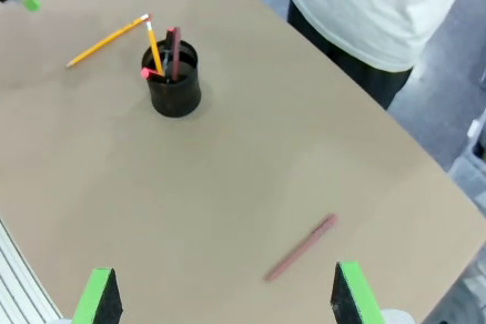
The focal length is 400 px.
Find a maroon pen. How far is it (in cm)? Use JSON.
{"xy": [300, 246], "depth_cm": 56.3}
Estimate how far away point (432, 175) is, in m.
0.601
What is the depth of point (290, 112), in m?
0.643
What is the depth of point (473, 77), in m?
1.750
